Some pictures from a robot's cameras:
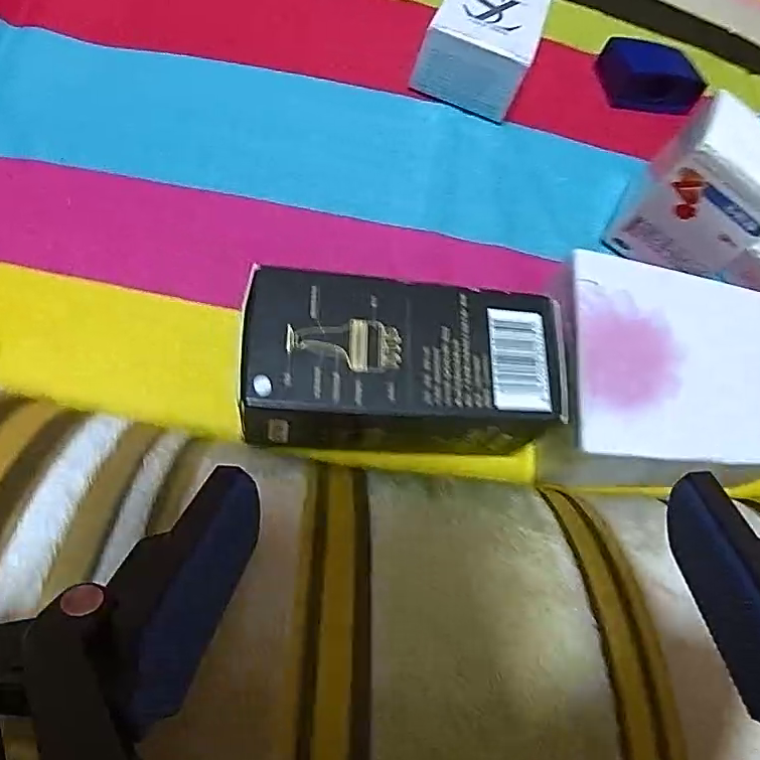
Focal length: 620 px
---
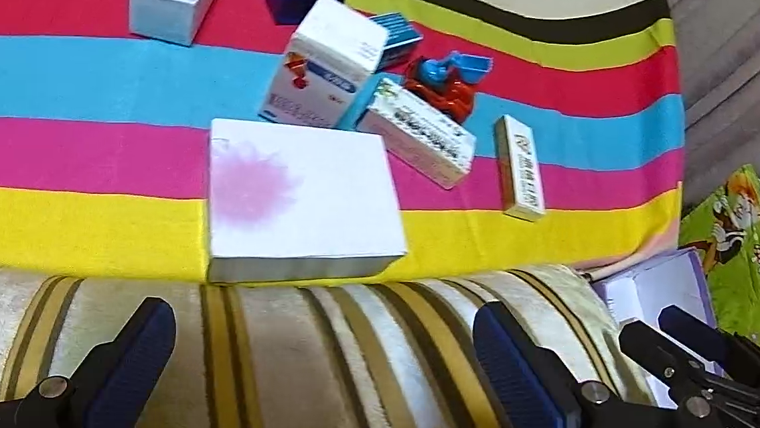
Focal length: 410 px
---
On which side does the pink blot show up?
left
